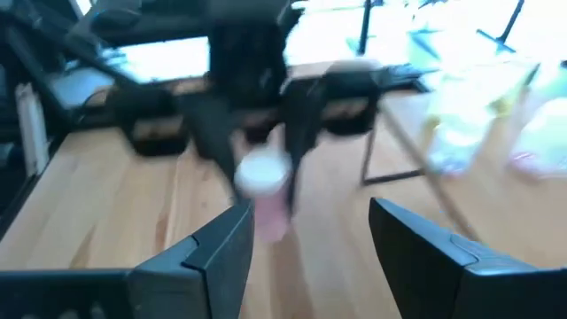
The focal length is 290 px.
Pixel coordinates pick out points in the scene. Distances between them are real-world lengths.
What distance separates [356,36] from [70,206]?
293.8 cm

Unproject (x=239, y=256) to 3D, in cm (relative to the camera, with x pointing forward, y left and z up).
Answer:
(8.2, 1.4, -2.8)

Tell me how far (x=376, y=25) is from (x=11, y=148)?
3.31 meters

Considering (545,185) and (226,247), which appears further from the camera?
(545,185)

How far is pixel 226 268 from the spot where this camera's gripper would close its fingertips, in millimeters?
47

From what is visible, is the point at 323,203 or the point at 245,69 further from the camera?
the point at 323,203

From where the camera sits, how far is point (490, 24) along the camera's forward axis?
9.664 feet

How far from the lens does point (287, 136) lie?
0.19 m

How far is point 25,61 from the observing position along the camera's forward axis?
0.46m

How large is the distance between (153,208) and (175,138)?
258 millimetres

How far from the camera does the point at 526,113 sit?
311mm

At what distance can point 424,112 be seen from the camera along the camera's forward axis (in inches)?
12.65

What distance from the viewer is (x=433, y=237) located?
0.07 metres

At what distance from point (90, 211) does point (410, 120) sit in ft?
1.49

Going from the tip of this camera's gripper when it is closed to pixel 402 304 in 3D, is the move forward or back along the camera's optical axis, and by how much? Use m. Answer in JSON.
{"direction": "back", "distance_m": 0.026}

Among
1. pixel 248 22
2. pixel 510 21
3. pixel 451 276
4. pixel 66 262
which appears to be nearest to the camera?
pixel 451 276

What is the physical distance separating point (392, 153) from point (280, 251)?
254mm

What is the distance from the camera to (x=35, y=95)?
0.49 m

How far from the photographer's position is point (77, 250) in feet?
1.23

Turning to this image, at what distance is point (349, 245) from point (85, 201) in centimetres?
39.7

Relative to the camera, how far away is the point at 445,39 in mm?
2870

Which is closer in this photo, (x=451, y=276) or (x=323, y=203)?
(x=451, y=276)

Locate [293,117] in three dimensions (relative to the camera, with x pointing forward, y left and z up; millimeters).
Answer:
(192, -3, 28)

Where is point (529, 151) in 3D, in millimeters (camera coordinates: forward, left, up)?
(241, -204, 6)

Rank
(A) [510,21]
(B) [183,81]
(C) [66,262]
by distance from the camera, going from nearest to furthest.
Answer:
(C) [66,262], (B) [183,81], (A) [510,21]

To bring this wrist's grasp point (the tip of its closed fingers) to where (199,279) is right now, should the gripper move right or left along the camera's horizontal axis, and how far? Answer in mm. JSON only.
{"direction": "left", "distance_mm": 28}

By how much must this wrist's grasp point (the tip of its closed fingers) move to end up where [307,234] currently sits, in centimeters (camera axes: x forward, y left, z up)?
(27.2, -1.4, -8.1)
